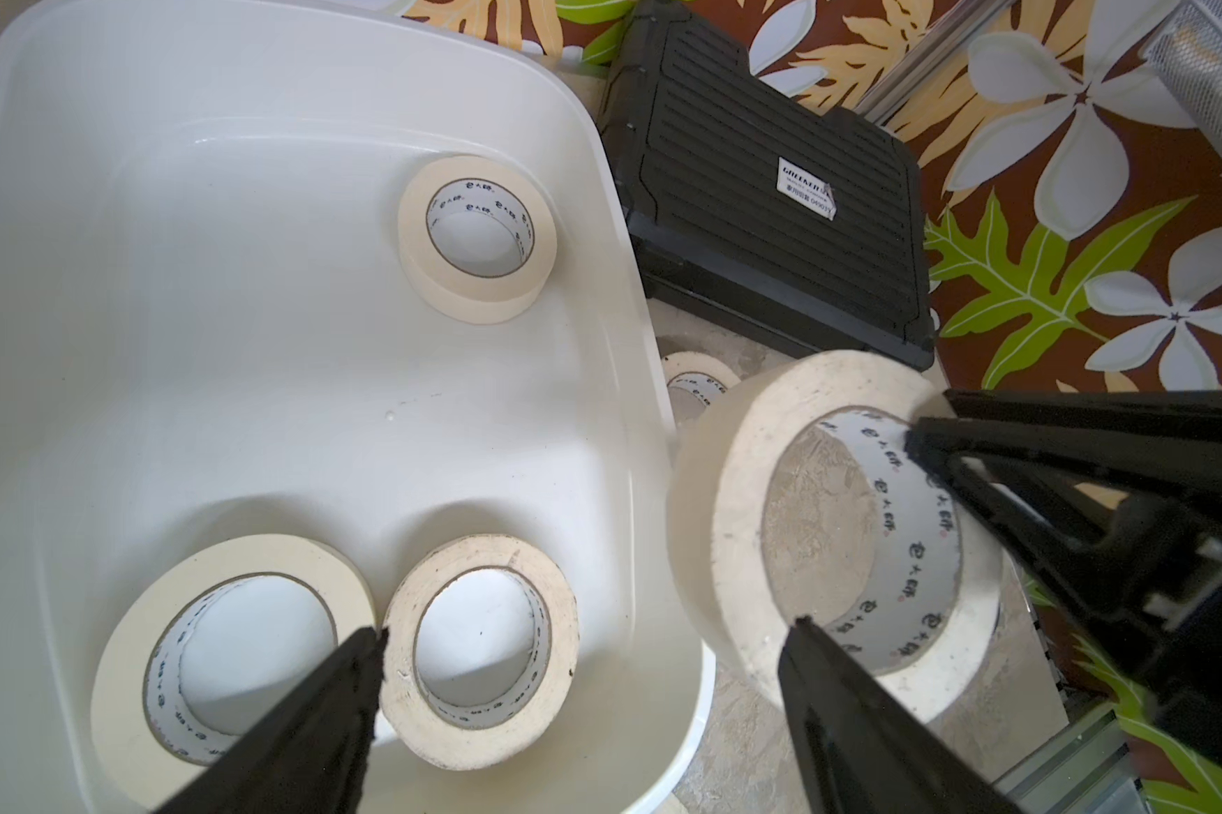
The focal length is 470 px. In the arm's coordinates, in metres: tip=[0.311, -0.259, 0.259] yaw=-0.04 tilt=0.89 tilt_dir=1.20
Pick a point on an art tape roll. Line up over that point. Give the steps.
Art tape roll: at (456, 736)
Where the gripper would land: (456, 601)
Gap right in the image ≈ 0.001 m
Gap up in the image ≈ -0.062 m
Image right, in the arm's axes = (cos(yaw), sin(yaw)) = (cos(-0.04), sin(-0.04)) = (0.999, -0.040)
Image up, in the arm's axes = (-sin(yaw), cos(yaw)) = (0.040, 0.999)
Move = gap right × image right + gap up × image up = 0.001 × (0.999, -0.040) + (-0.062) × (0.040, 0.999) = (-0.001, -0.062) m
Goal = tip + move = (0.311, -0.259) + (-0.001, -0.062) = (0.310, -0.321) m
Distance to move = √((-0.001)² + (-0.062)²) = 0.062 m
Lined up already (within 0.02 m)? 0.062 ≥ 0.02, so no
